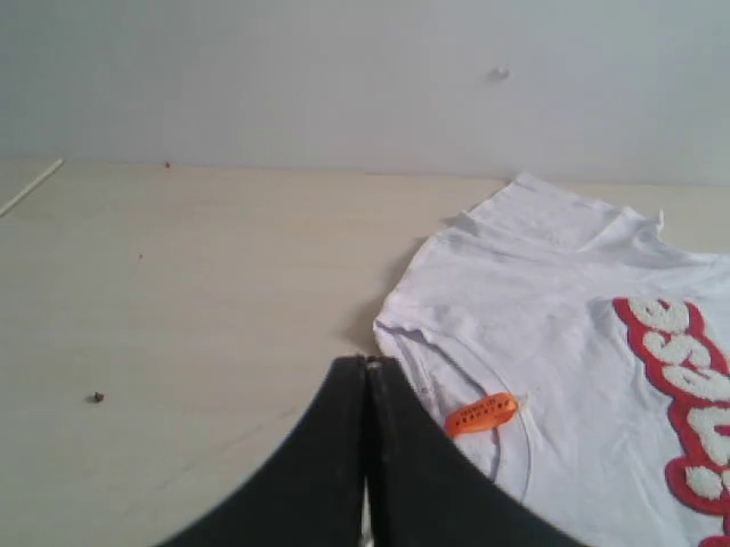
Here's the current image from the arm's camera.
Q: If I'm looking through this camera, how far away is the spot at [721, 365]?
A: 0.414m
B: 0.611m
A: A
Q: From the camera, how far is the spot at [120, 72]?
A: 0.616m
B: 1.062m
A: A
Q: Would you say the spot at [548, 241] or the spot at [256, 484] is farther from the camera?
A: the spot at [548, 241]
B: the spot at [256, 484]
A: A
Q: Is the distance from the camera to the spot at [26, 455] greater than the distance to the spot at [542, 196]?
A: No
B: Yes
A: A
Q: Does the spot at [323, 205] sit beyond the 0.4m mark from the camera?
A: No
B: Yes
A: B
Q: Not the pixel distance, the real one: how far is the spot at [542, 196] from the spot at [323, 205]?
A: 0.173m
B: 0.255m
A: B
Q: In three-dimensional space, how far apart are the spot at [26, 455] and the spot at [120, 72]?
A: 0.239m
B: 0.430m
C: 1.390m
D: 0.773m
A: B
